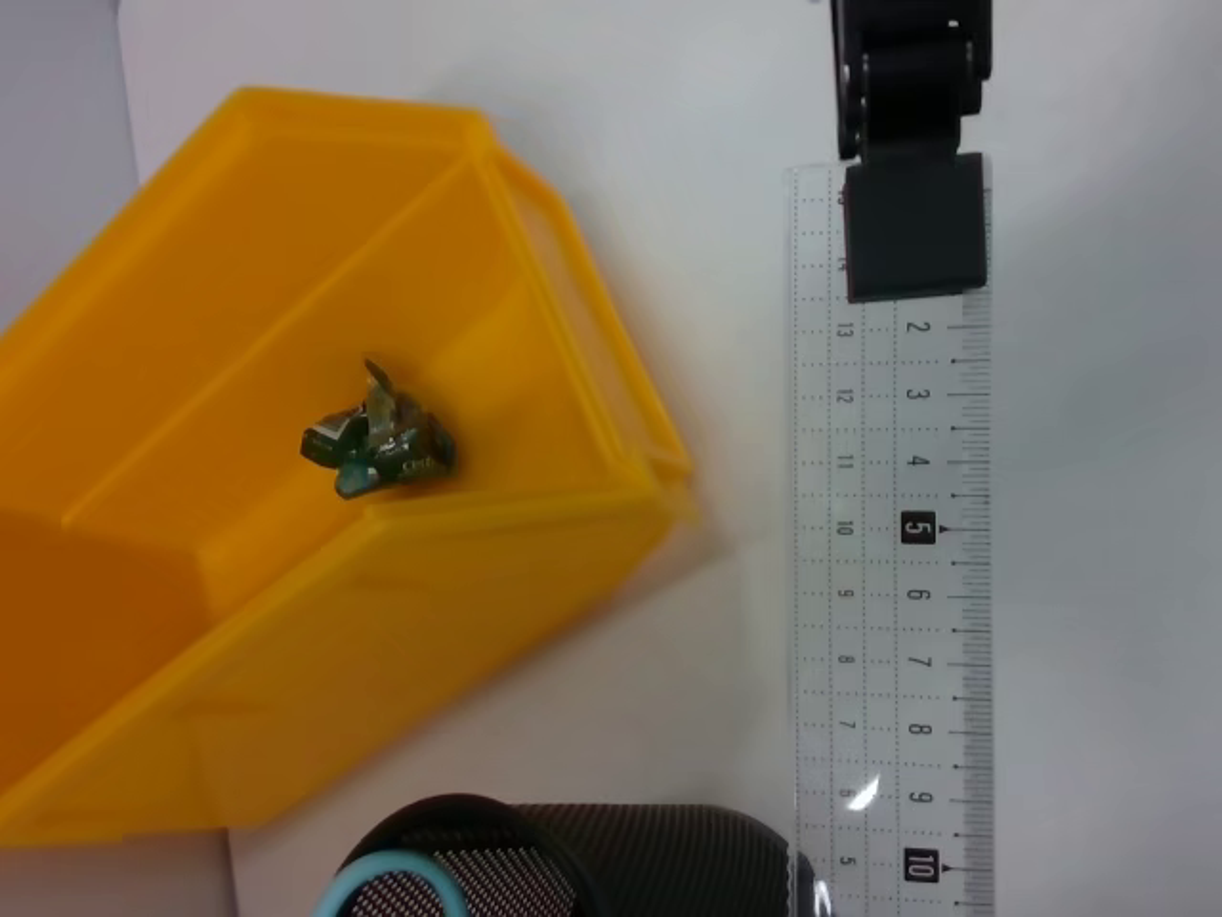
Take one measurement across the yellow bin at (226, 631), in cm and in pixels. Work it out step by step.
Real span ≈ 16.9 cm
Edge pixels: (96, 242), (413, 723)
Span in the image = √((413 - 96)² + (723 - 242)²) = 576 px
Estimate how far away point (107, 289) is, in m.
0.34
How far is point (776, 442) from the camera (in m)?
0.33
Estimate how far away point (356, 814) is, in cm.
38.6
